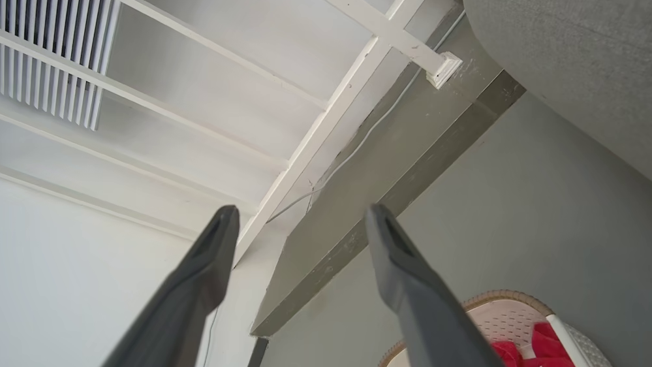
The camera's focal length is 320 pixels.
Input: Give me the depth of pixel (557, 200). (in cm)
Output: 50.4 centimetres
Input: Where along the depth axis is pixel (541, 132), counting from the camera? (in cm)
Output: 56.8 centimetres
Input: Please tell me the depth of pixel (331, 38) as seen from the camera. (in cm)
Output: 89.6 centimetres
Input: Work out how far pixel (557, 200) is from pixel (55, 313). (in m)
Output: 1.195 metres
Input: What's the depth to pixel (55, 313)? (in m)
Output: 0.801 metres
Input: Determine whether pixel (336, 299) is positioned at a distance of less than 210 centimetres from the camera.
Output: Yes
